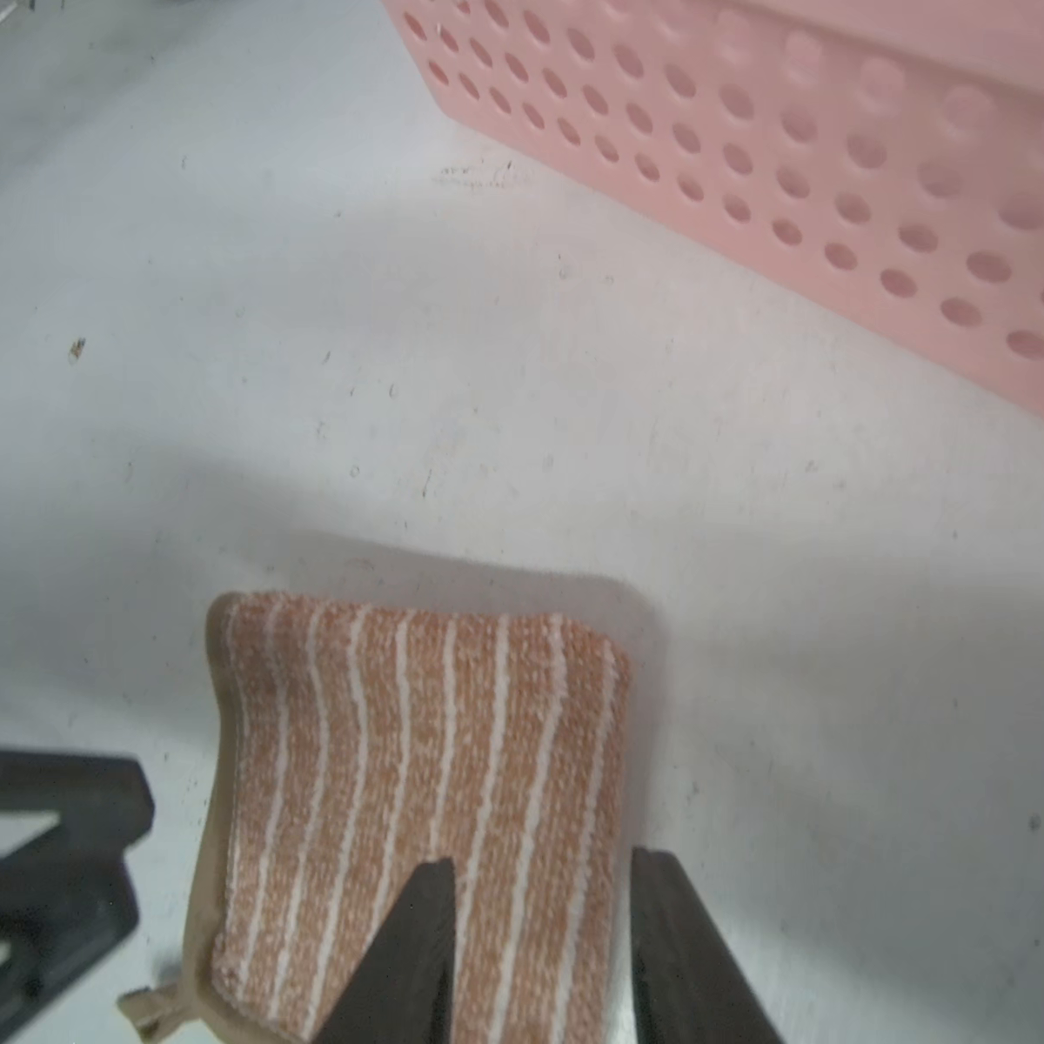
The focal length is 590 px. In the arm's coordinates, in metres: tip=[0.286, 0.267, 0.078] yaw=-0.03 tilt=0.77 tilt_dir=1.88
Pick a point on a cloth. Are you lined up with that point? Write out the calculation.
Cloth: pixel (418, 749)
Spot straight below the gripper: (563, 808)
Gap right in the image ≈ -0.040 m
Gap up in the image ≈ 0.012 m
Image right, in the arm's axes = (cos(yaw), sin(yaw)) = (cos(-0.03), sin(-0.03)) = (1.000, -0.030)
Image up, in the arm's axes = (-sin(yaw), cos(yaw)) = (0.030, 1.000)
Move = gap right × image right + gap up × image up = -0.040 × (1.000, -0.030) + 0.012 × (0.030, 1.000) = (-0.040, 0.013) m
Goal = tip + move = (0.286, 0.267) + (-0.040, 0.013) = (0.246, 0.280) m
Distance to move = √((-0.040)² + 0.013²) = 0.042 m
Lined up (within 0.02 m)? 0.042 ≥ 0.02, so no
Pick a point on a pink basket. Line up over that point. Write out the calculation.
Pink basket: pixel (886, 181)
Spot straight below the gripper: (563, 808)
Gap right in the image ≈ 0.074 m
Gap up in the image ≈ 0.113 m
Image right, in the arm's axes = (cos(yaw), sin(yaw)) = (cos(-0.03), sin(-0.03)) = (1.000, -0.030)
Image up, in the arm's axes = (-sin(yaw), cos(yaw)) = (0.030, 1.000)
Move = gap right × image right + gap up × image up = 0.074 × (1.000, -0.030) + 0.113 × (0.030, 1.000) = (0.077, 0.111) m
Goal = tip + move = (0.286, 0.267) + (0.077, 0.111) = (0.363, 0.378) m
Distance to move = √(0.077² + 0.111²) = 0.135 m
Lined up to begin with (within 0.02 m)? 0.135 ≥ 0.02, so no
